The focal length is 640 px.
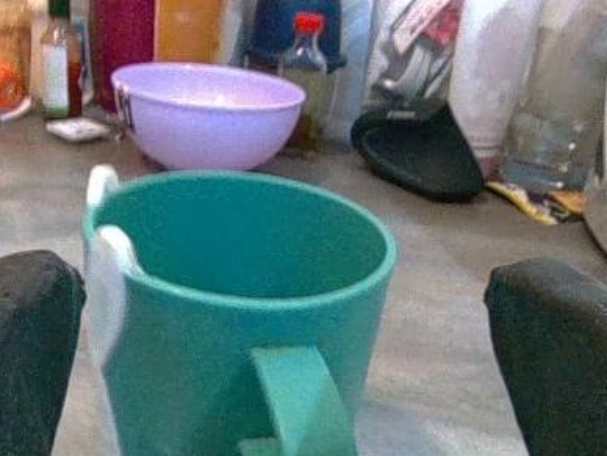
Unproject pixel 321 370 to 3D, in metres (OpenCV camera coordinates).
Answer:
(0.004, 0.031, 0.135)

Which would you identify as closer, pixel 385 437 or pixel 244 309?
pixel 244 309

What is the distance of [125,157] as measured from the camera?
48.1 centimetres

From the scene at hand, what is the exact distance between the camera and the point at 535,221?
1.516 ft

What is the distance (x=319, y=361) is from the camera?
0.137m

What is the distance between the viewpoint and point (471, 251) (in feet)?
1.308

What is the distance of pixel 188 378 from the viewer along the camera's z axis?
138mm

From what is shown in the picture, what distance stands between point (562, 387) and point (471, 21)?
0.452 m

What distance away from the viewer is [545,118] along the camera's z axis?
1.698ft

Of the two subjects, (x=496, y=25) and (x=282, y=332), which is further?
(x=496, y=25)

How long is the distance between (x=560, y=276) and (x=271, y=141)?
0.367 metres

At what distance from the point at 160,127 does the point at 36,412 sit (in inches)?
13.96

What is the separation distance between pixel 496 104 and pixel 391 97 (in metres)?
0.081

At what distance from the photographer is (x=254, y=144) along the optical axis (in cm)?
43.5

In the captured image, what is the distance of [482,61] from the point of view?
0.495 metres

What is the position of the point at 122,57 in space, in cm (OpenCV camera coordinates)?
(-15.9, -14.9, 55.5)

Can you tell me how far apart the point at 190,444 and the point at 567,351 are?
0.095 metres

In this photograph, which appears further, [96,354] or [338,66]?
[338,66]

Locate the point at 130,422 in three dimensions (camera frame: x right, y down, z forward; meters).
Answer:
(-0.043, 0.048, 0.150)

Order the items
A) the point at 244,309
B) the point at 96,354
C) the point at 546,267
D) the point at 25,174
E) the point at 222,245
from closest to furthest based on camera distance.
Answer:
the point at 546,267
the point at 244,309
the point at 96,354
the point at 222,245
the point at 25,174

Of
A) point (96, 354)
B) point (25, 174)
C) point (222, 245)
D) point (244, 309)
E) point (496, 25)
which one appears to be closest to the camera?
point (244, 309)

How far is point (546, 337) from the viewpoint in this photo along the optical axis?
0.279ft

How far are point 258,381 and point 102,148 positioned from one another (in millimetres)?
400
